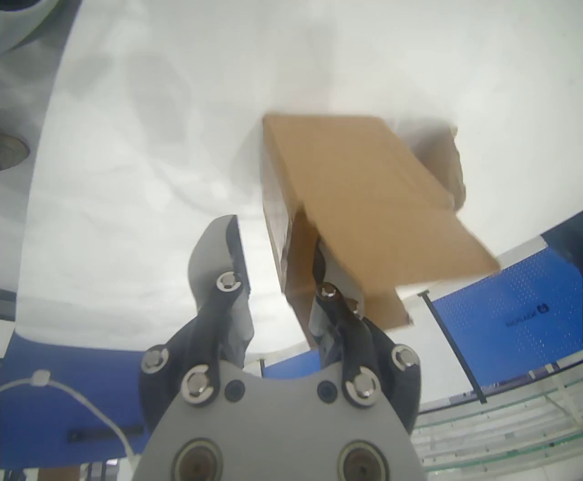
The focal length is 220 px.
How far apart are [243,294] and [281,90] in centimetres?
11.3

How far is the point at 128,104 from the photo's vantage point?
111mm

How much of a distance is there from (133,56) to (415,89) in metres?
0.159

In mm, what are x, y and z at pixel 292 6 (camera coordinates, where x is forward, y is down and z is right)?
(93, -107, 4)

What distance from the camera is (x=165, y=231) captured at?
0.627 feet

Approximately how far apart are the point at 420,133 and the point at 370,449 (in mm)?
188

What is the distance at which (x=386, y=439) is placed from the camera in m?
0.049

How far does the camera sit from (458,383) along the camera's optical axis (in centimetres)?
210.3

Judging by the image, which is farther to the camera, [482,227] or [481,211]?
[482,227]

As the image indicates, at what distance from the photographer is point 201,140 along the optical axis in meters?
0.135

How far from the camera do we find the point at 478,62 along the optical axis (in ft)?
0.401

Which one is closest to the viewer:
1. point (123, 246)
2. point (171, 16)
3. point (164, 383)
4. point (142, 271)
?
point (164, 383)

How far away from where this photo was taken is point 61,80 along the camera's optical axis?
0.312 feet

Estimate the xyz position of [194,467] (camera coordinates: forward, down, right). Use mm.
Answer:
(44, 50, -19)

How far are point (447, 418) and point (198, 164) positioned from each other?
207.63 inches

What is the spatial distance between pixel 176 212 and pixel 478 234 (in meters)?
0.404

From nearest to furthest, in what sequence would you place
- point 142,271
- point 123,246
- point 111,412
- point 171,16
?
point 171,16, point 123,246, point 142,271, point 111,412

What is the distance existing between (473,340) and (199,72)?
3121 mm

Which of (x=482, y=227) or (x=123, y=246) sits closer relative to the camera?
(x=123, y=246)

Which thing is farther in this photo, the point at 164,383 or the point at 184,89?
the point at 184,89

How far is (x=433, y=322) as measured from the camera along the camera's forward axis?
8.134 ft

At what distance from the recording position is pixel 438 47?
4.48 inches

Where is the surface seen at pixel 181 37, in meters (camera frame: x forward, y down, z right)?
(0.094, -0.094, -0.047)
